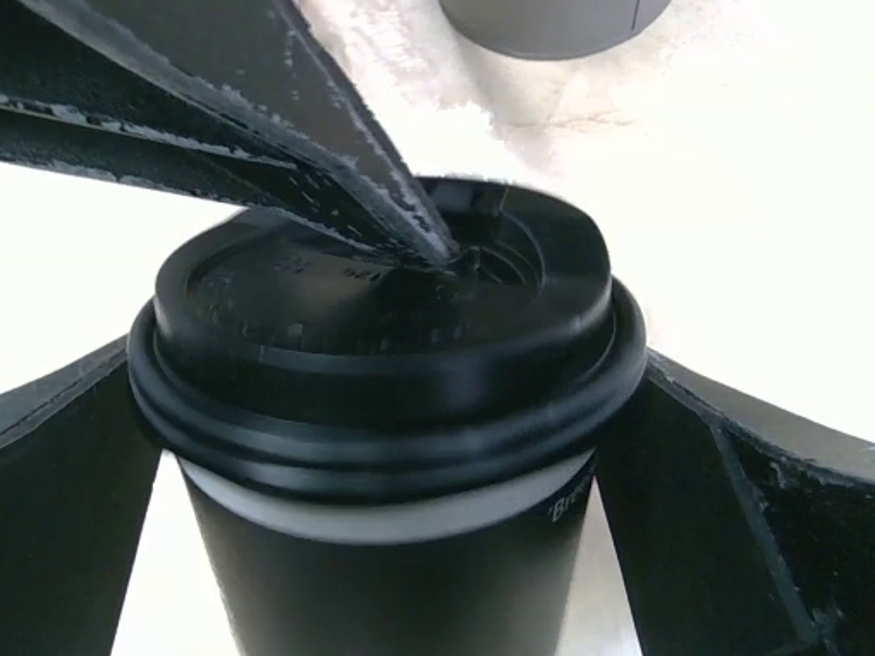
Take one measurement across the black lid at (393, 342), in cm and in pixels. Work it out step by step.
True size ~ 8.1 cm
Edge pixels: (134, 388), (632, 301)
Apparent size = sqrt((632 - 134)**2 + (388 - 301)**2) = 506 px
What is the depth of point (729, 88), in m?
0.25
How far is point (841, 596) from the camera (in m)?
0.06
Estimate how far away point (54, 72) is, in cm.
8.2
